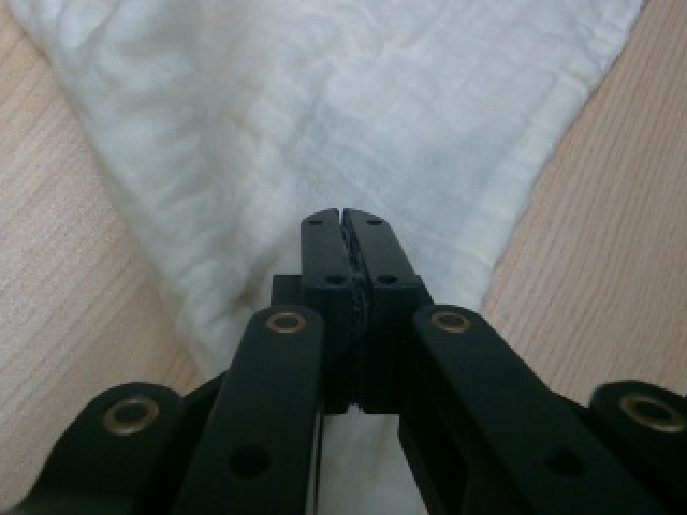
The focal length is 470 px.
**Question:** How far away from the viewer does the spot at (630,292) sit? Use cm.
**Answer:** 13.1

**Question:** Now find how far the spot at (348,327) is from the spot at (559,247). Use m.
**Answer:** 0.077

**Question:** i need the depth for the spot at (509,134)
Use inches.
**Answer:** 5.3

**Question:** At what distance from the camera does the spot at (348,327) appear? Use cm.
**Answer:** 7.9

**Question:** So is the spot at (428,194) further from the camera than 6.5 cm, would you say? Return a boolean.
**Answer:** True

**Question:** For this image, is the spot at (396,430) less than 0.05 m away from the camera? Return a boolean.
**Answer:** False

